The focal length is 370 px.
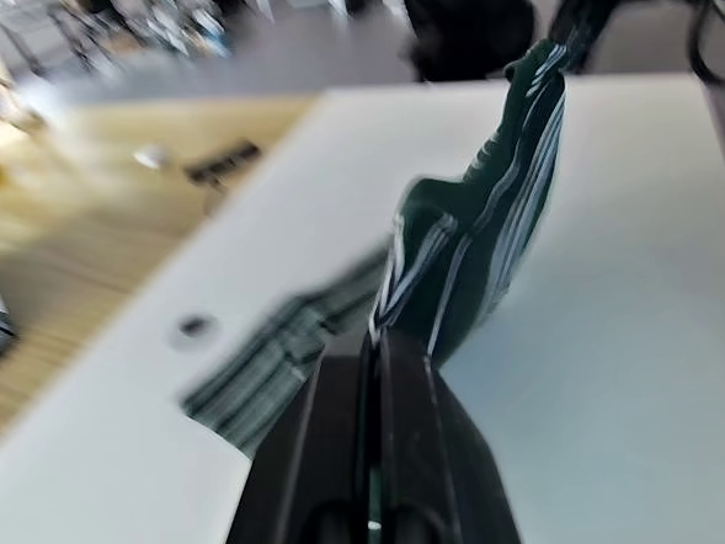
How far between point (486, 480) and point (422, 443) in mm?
11

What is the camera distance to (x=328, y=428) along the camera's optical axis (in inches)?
2.37

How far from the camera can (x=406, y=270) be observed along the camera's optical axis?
0.369 feet

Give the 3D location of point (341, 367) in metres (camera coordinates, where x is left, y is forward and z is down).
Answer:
(0.004, 0.073, 0.019)

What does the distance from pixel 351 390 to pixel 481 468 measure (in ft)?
0.08

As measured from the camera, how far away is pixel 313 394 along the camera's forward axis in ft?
0.22

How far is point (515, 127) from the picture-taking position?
5.46 inches

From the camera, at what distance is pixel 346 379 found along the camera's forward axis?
0.07m

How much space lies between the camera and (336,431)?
0.06 metres

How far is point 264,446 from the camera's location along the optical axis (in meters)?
0.06

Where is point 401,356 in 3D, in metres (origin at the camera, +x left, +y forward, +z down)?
(-0.008, 0.075, 0.017)

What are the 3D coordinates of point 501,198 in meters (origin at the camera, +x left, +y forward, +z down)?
(-0.050, 0.137, -0.026)

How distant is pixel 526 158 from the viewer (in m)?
0.14

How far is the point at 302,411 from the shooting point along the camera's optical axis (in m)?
0.06
